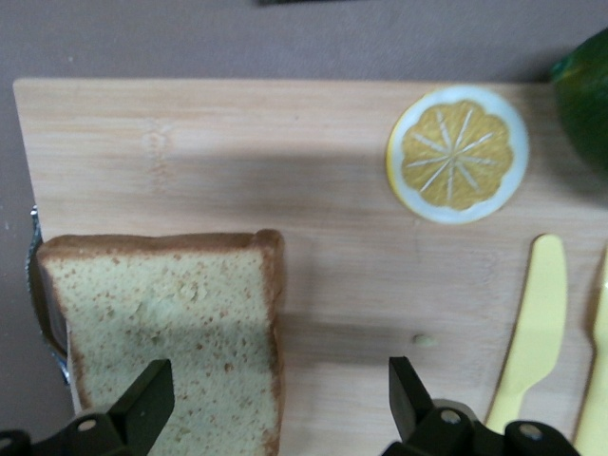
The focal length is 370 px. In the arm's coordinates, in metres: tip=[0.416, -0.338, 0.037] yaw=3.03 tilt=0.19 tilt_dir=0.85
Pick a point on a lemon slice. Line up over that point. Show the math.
Lemon slice: pixel (457, 154)
Going straight down, the gripper lands at: (290, 329)
Offset right in the image ~ 0.074 m
Offset up in the image ~ 0.090 m
Image right, in the arm's axes = (cos(yaw), sin(yaw)) = (cos(3.03), sin(3.03)) = (-0.994, 0.111)
Image up, in the arm's axes = (-sin(yaw), cos(yaw)) = (-0.111, -0.994)
Move = offset right * image right + offset up * image up = 0.074 * (-0.994, 0.111) + 0.090 * (-0.111, -0.994) = (-0.084, -0.081) m
New position = tip + move = (0.416, -0.338) + (-0.084, -0.081) = (0.332, -0.419) m
Distance to move = sqrt((-0.084)**2 + (-0.081)**2) = 0.117 m
Lined up to begin with (within 0.02 m)? 0.117 >= 0.02, so no
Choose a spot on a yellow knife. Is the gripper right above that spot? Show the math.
Yellow knife: pixel (530, 323)
Going straight down, the gripper lands at: (290, 329)
Offset right in the image ~ 0.116 m
Offset up in the image ~ 0.011 m
Image right, in the arm's axes = (cos(yaw), sin(yaw)) = (cos(3.03), sin(3.03)) = (-0.994, 0.111)
Image up, in the arm's axes = (-sin(yaw), cos(yaw)) = (-0.111, -0.994)
Move = offset right * image right + offset up * image up = 0.116 * (-0.994, 0.111) + 0.011 * (-0.111, -0.994) = (-0.117, 0.002) m
New position = tip + move = (0.416, -0.338) + (-0.117, 0.002) = (0.299, -0.336) m
Distance to move = sqrt((-0.117)**2 + 0.002**2) = 0.117 m
Lined up (within 0.02 m)? 0.117 >= 0.02, so no
